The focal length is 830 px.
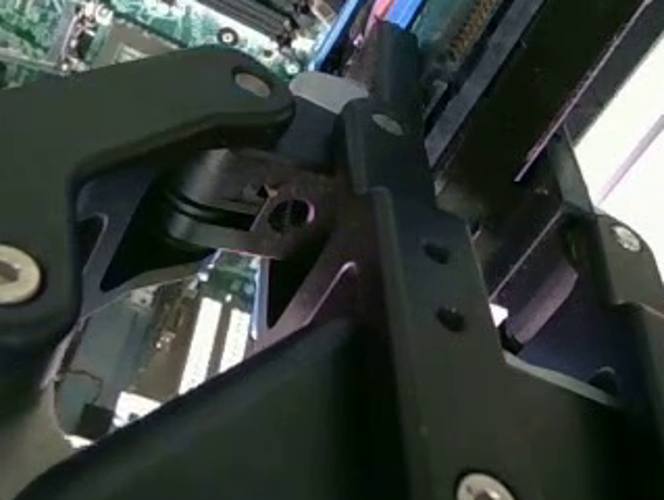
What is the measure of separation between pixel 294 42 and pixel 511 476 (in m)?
0.384

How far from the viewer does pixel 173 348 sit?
1.626 feet

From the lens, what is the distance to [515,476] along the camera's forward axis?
0.229 ft

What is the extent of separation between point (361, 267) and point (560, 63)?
2.16 inches

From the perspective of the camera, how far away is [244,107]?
0.344ft

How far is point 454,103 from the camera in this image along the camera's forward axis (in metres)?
0.132

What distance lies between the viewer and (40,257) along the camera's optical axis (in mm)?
73

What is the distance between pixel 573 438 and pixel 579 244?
0.042m

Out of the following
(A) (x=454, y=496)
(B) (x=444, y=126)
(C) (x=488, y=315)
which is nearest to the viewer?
(A) (x=454, y=496)

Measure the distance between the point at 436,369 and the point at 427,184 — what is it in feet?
0.113

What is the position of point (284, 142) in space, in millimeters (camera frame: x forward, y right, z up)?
(111, -6, 15)

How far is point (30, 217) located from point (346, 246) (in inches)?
1.42

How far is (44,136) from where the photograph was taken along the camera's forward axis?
0.085 m

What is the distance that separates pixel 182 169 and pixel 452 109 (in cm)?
5.0

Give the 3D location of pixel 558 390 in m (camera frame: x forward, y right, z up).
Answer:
(0.090, 0.025, -0.015)

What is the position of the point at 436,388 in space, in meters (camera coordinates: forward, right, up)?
(0.074, 0.009, -0.012)

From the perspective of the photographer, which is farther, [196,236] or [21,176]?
[196,236]

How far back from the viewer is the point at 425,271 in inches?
3.41

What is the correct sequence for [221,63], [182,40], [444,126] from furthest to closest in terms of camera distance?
1. [182,40]
2. [444,126]
3. [221,63]

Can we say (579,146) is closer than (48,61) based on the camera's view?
No

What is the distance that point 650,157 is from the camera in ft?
1.647

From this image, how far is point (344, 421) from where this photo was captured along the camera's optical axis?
0.076 meters
